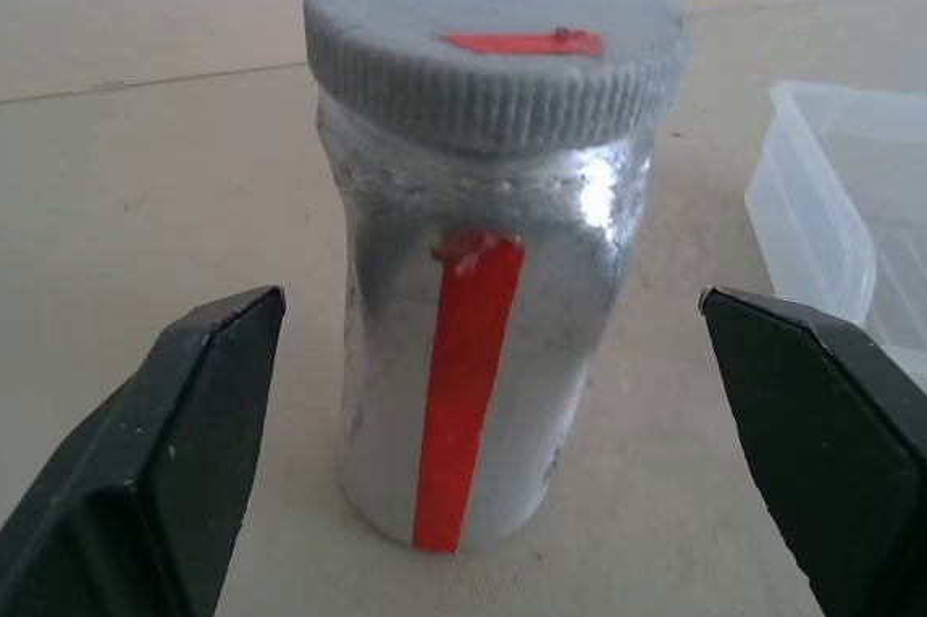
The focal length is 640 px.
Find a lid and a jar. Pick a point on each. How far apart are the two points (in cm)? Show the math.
Lid: at (464, 42), depth ≈ 6.8 cm
Jar: at (496, 73), depth ≈ 6.4 cm
Difference across the image ≈ 0.6 cm
Depth difference = 6.8 − 6.4 = 0.4 cm
Distance = √(difference across the image² + depth difference²) = √(0.6² + 0.4²) = 0.7 cm
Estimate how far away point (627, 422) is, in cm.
15.9
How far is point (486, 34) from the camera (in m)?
0.070
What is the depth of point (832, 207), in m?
0.159
